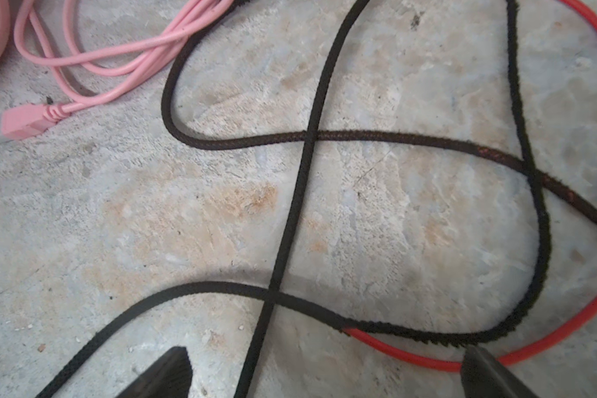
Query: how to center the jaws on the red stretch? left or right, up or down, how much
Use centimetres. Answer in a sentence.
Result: To face the red stretch head-on, the hand should translate 10.2 cm right and 0.3 cm up.
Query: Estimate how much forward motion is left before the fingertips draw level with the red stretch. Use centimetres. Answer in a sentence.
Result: Depth-wise, along the approach, the red stretch lies in front of the fingers by 1.7 cm.
